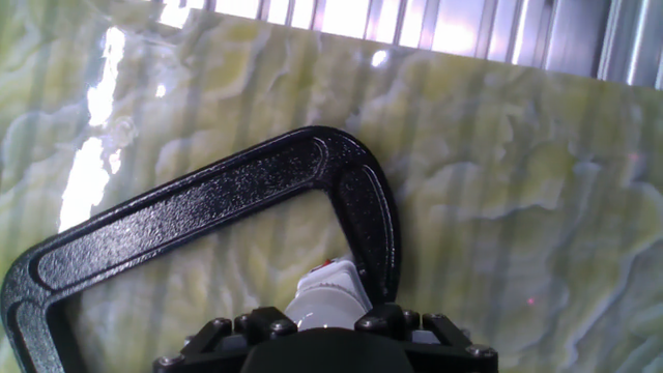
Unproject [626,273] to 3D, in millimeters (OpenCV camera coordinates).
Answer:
(199, 62, 321)

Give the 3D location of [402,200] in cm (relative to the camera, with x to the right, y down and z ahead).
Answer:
(4.8, 1.3, 33.2)

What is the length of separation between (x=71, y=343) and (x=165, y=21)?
0.246m

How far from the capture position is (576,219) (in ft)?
1.060

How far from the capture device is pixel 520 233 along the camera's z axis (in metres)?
0.326

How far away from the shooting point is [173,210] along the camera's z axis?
33.2cm

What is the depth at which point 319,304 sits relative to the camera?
232 mm

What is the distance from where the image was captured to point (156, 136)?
34.5cm

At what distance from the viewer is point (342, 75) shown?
0.335 metres

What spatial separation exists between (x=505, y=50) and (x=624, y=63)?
8.1cm

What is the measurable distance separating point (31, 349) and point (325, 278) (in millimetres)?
222

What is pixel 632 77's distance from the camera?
32.2 centimetres

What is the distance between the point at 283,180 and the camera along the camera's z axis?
1.068ft

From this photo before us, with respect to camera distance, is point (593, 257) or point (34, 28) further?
point (34, 28)

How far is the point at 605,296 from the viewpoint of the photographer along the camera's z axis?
12.69 inches

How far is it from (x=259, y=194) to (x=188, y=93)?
3.64 inches

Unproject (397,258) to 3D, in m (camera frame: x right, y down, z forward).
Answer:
(0.042, 0.052, 0.317)

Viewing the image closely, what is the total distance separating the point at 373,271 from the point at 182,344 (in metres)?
0.152

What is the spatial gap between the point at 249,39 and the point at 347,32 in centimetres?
7.1

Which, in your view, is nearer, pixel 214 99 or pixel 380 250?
pixel 380 250
